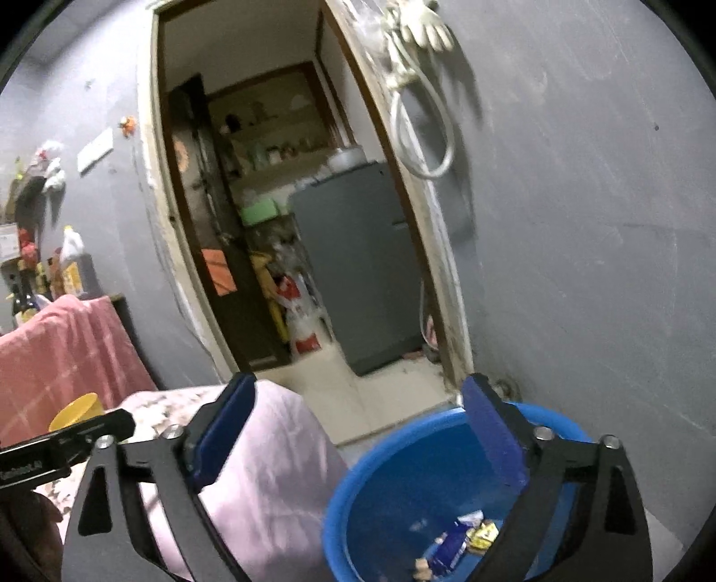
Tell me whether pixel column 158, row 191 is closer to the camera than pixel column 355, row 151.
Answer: yep
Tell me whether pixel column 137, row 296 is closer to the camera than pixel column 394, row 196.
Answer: yep
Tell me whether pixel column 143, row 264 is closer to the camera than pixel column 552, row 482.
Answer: nope
